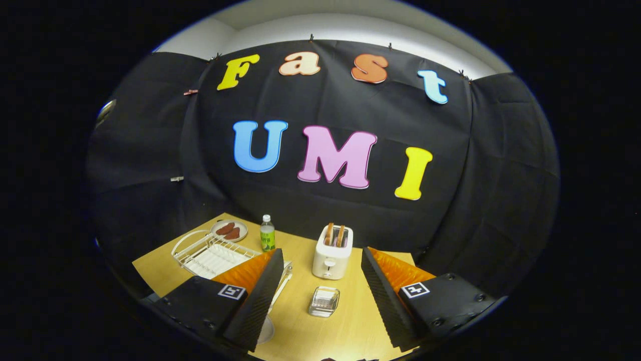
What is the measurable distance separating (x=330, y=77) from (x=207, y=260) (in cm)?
112.3

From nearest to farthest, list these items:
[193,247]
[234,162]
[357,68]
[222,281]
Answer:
[222,281] → [193,247] → [357,68] → [234,162]

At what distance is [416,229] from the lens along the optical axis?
2.718 ft

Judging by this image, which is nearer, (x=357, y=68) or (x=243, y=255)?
(x=243, y=255)

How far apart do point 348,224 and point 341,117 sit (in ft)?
2.043

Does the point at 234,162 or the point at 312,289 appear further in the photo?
the point at 234,162

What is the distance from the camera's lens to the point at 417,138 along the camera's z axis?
0.704 meters

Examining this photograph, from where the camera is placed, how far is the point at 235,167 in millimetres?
832

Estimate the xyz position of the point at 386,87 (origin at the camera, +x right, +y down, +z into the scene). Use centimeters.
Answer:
(31.5, -58.3, 64.6)

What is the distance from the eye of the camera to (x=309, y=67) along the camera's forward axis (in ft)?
2.124

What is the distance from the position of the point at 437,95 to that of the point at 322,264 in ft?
3.634

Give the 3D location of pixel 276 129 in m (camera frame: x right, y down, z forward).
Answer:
(-0.243, -0.331, 0.754)

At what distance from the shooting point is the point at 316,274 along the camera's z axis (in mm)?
520

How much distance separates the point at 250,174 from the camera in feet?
2.728

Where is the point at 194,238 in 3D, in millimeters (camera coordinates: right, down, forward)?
(-642, 289, 577)

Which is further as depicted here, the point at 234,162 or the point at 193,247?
the point at 234,162

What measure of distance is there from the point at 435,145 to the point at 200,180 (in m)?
1.464

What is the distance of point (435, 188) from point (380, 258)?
33.64 inches

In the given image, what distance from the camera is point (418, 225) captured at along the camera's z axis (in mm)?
821

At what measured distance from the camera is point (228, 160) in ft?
2.713

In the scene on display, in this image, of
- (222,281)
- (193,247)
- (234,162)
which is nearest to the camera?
(222,281)

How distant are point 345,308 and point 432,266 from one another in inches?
29.45

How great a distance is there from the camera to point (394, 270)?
0.319ft
